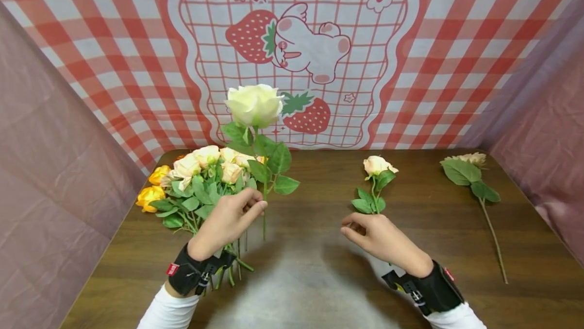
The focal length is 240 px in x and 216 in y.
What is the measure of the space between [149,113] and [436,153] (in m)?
0.849

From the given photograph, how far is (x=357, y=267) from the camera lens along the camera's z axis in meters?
0.495

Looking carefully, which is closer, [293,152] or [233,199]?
[233,199]

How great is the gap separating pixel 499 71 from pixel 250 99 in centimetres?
59.8

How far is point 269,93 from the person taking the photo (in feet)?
0.969

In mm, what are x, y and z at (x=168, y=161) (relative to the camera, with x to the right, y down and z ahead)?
(-401, -12, 745)

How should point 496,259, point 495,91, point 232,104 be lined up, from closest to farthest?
point 232,104 < point 496,259 < point 495,91

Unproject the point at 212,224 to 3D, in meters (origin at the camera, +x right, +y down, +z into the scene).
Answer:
(-0.120, 0.099, 0.349)

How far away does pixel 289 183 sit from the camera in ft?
1.175

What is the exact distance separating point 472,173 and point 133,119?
897mm

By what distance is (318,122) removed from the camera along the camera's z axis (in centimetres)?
66.1

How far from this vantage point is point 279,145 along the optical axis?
356 mm

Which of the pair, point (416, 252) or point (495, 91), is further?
point (495, 91)

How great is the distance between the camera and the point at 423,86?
56.7 cm

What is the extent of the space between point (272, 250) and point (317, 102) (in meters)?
0.413

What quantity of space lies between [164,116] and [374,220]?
59.3 centimetres

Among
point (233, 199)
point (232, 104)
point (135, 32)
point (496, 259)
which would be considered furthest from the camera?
point (496, 259)

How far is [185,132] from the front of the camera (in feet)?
2.260

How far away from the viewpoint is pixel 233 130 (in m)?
0.336

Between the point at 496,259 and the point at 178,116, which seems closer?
the point at 496,259

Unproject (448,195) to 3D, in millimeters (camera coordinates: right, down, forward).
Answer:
(396, 86, 616)

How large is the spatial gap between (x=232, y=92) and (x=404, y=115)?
1.666 feet

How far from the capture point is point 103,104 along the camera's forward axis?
0.546m
